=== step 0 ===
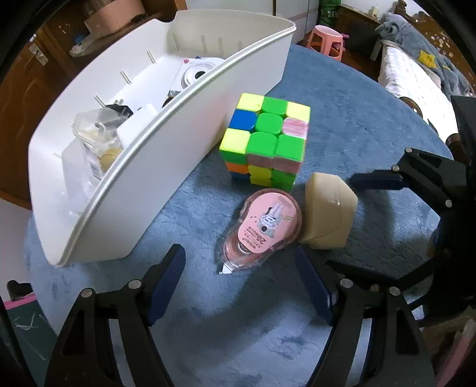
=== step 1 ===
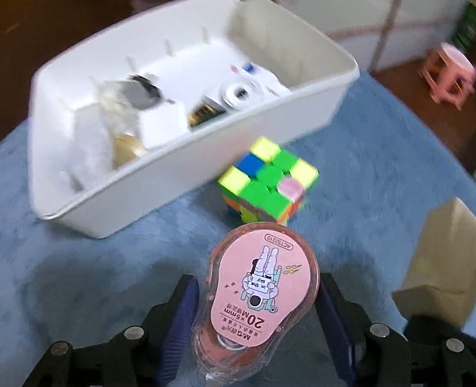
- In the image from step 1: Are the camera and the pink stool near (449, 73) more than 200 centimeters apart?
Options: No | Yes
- No
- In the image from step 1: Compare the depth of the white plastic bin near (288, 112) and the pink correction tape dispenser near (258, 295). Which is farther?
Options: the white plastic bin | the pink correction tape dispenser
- the white plastic bin
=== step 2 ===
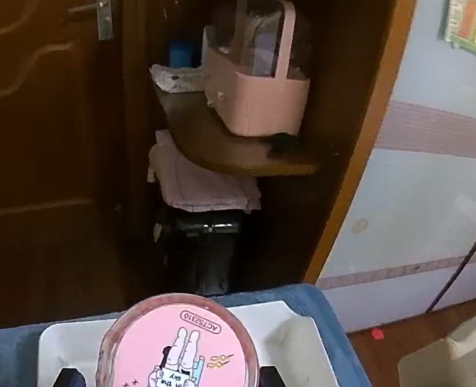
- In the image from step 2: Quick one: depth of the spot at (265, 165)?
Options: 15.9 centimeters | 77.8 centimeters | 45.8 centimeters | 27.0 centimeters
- 77.8 centimeters
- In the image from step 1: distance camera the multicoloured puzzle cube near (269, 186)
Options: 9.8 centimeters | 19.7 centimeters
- 19.7 centimeters
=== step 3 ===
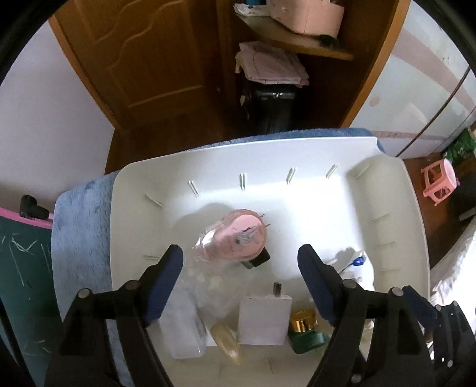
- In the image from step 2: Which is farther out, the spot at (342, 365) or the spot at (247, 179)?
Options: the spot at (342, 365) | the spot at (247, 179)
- the spot at (247, 179)
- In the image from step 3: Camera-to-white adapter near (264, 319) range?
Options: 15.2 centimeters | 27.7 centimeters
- 15.2 centimeters
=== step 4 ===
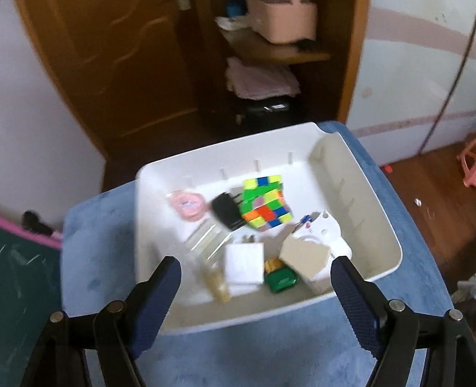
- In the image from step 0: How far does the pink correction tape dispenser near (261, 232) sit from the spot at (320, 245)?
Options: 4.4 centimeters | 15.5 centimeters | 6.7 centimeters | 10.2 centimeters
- 4.4 centimeters
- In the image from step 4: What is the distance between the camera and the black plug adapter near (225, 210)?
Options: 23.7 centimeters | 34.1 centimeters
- 34.1 centimeters
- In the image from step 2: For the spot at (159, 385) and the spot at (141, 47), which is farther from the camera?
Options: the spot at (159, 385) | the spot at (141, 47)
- the spot at (141, 47)
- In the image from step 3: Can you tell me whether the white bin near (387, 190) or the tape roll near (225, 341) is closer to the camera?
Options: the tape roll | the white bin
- the tape roll
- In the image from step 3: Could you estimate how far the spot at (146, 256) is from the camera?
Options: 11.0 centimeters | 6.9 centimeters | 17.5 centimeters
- 17.5 centimeters
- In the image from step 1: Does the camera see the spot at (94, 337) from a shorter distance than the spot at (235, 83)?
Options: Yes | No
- Yes
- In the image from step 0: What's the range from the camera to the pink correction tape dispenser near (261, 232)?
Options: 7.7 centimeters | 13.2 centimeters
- 13.2 centimeters
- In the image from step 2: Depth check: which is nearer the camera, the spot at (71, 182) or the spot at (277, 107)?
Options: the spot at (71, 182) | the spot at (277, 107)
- the spot at (277, 107)
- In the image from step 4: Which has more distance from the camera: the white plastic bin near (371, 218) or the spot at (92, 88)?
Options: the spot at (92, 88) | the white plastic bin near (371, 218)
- the spot at (92, 88)
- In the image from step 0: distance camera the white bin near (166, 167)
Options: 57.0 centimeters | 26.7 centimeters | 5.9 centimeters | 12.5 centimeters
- 12.5 centimeters
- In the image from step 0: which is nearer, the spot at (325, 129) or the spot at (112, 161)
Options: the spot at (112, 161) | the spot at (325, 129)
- the spot at (112, 161)
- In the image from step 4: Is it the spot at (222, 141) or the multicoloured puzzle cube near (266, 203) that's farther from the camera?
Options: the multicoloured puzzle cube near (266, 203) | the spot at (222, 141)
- the spot at (222, 141)
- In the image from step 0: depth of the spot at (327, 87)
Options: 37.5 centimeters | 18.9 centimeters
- 18.9 centimeters
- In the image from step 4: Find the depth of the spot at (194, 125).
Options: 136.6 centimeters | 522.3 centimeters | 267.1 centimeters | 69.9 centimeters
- 136.6 centimeters
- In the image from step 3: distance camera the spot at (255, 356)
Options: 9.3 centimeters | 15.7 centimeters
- 15.7 centimeters
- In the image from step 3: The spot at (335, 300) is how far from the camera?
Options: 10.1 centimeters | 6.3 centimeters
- 6.3 centimeters
